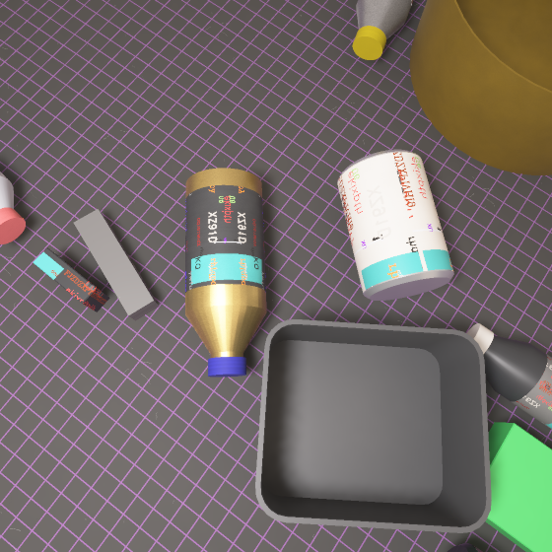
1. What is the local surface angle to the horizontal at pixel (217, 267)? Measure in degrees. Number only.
7
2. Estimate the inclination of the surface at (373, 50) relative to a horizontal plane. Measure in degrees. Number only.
90
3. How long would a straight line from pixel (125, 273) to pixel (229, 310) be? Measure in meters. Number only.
0.106
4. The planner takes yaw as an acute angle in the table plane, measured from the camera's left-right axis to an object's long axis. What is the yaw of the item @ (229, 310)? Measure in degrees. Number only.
88
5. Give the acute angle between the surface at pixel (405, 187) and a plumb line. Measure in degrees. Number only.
82
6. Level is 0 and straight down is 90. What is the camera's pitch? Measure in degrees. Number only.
75
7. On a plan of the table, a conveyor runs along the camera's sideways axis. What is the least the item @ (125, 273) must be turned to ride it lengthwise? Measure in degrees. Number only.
57
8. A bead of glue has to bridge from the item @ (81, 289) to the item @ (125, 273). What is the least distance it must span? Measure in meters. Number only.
0.008
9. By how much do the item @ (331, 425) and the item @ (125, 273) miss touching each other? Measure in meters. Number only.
0.101
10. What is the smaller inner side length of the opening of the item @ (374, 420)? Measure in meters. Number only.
0.124
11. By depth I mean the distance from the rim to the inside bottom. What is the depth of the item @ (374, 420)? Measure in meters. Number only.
0.080
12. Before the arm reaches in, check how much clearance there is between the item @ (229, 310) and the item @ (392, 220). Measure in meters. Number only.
0.066
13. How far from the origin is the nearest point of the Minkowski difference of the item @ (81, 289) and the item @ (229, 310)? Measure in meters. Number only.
0.070
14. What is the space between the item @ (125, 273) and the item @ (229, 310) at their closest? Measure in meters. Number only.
0.028
